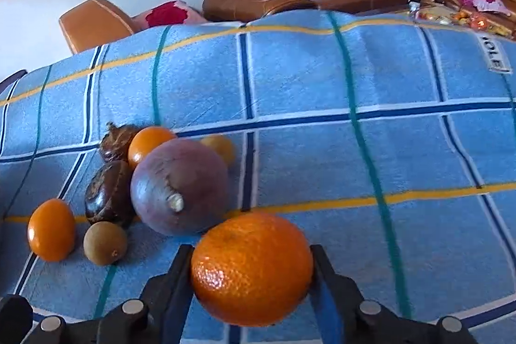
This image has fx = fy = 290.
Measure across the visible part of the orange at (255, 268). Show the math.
Actual span ≈ 4.3 cm
Opposite edges: (191, 268), (312, 268)
Span in the image = 312 − 191 = 121 px
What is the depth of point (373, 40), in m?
0.20
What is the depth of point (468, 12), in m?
1.25
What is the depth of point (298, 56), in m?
0.20
